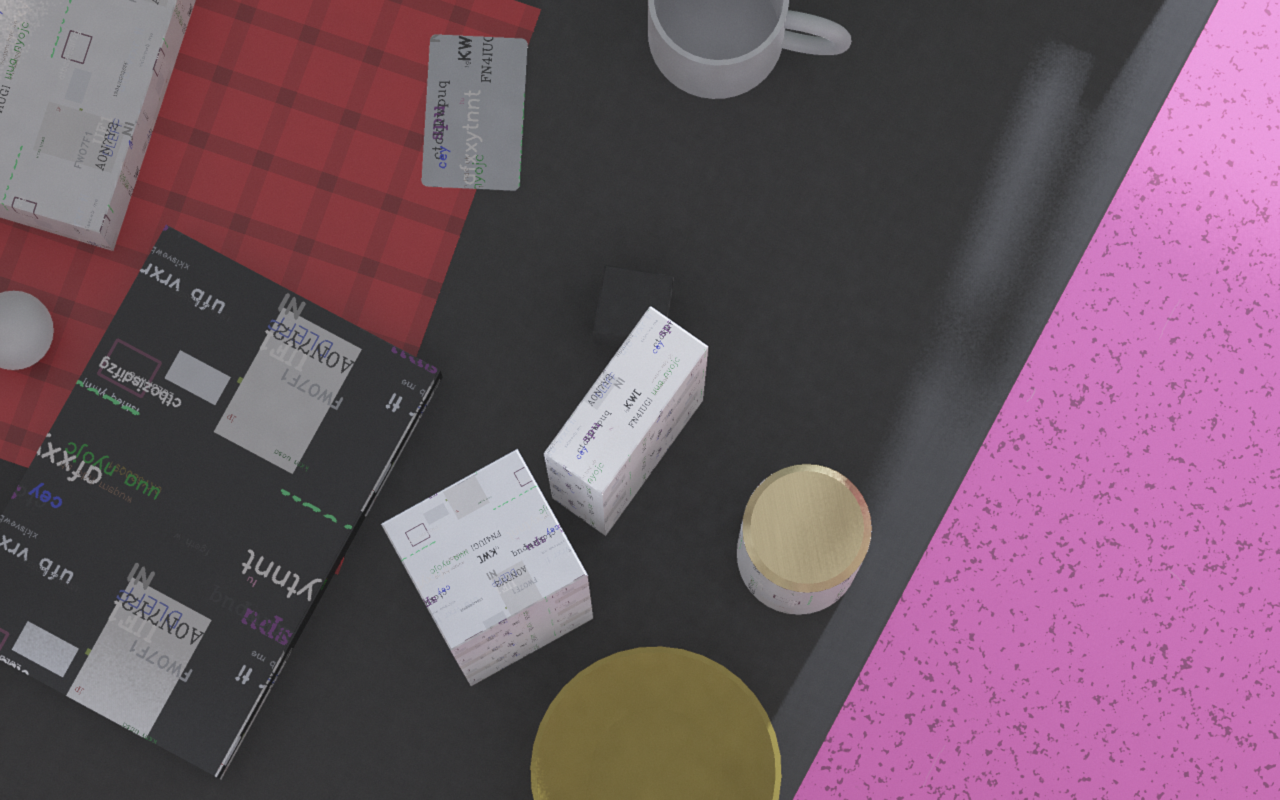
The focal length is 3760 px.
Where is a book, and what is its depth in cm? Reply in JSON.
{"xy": [199, 498], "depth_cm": 202.2}
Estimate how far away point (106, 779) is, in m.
2.024
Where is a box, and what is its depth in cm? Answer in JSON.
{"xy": [627, 421], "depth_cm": 187.6}
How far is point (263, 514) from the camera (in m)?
2.021
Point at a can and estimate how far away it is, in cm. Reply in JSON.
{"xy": [803, 538], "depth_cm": 192.1}
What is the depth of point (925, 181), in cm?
207.4
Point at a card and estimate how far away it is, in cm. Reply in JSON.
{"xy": [474, 112], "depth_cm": 207.9}
